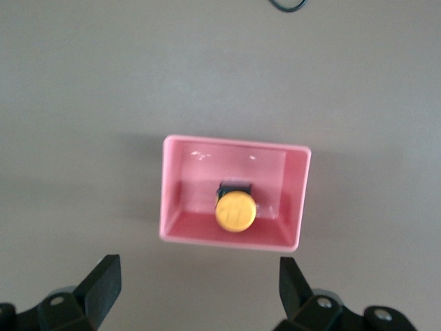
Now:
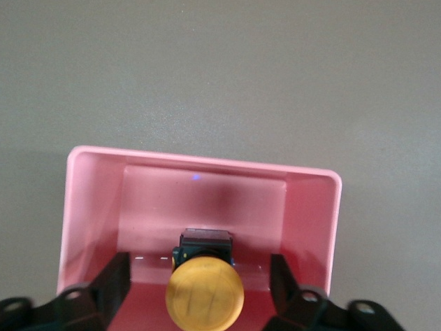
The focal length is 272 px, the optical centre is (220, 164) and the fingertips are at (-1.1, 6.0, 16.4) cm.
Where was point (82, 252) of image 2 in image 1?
[169, 190]
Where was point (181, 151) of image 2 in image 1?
[219, 133]
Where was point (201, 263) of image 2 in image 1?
[233, 194]
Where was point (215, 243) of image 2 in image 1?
[241, 187]
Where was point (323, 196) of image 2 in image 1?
[302, 161]
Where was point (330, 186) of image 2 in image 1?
[304, 156]
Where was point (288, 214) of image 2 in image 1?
[286, 171]
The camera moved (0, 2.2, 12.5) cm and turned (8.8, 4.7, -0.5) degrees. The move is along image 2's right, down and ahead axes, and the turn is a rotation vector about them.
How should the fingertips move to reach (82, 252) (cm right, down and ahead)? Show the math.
In image 1: (169, 190)
Lens distortion: small
With the camera's turn undone = (169, 190) rotated by (-8.8, -4.7, 0.5) degrees = (143, 234)
Shift in x = 143 - 82 = 61 px
Pixels from centre = 143 - 220 = -77 px
Depth = (focal length * move right - pixels from centre * move ahead) / shift = (272 * 0 - (-77) * 12.5) / 61 = (0 - (-962.5)) / 61 = 962.5 / 61 = 15.8 cm
Right of the camera = (x - centre x) * depth / focal length = (82 - 220) * 15.8 / 272 = -8.0 cm
Down from the camera = (y - centre y) * depth / focal length = (252 - 164) * 15.8 / 272 = 5.1 cm
From the fingertips = (right, down, depth) - fingertips = (-8.0, 5.1, 15.8) - (-1.1, 6.0, 16.4) = (-6.9, -0.9, -0.6) cm
Between the fingers? no
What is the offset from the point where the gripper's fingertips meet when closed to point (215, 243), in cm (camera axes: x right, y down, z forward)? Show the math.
In image 1: (241, 187)
Lens distortion: small
With the camera's turn undone = (241, 187) rotated by (-8.8, -4.7, 0.5) degrees = (218, 230)
Shift in y = 230 - 243 = -13 px
Pixels from centre = 230 - 164 = 66 px
Depth = (focal length * move down - pixels from centre * move ahead) / shift = (272 * 2.2 - 66 * 12.5) / (-13) = (598.4 - 825) / (-13) = -226.6 / (-13) = 17.4 cm
Right of the camera = (x - centre x) * depth / focal length = (215 - 220) * 17.4 / 272 = -0.3 cm
Down from the camera = (y - centre y) * depth / focal length = (243 - 164) * 17.4 / 272 = 5.1 cm
From the fingertips = (right, down, depth) - fingertips = (-0.3, 5.1, 17.4) - (-1.1, 6.0, 16.4) = (0.8, -0.9, 1.0) cm
Between the fingers? maybe
